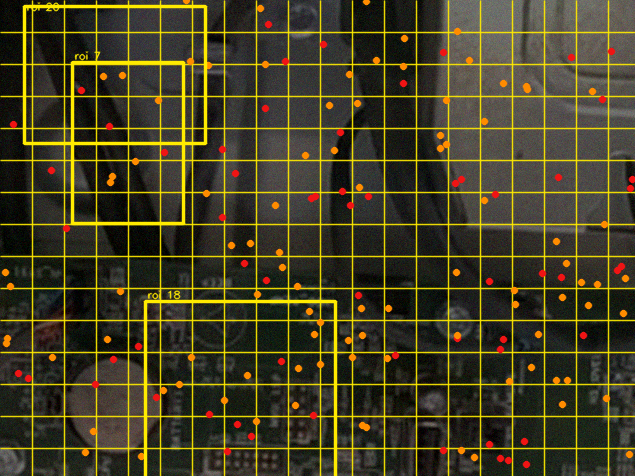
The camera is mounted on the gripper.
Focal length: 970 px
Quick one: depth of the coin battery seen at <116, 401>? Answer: 20.1 cm
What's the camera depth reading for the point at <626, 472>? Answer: 20.8 cm
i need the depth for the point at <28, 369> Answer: 20.7 cm
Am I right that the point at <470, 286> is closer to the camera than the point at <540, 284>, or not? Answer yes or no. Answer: yes
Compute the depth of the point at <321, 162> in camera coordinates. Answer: 22.1 cm
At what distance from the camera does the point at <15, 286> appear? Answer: 20.7 cm
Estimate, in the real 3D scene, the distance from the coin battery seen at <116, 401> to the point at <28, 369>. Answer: 2.2 cm
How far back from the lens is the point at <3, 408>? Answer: 20.7 cm
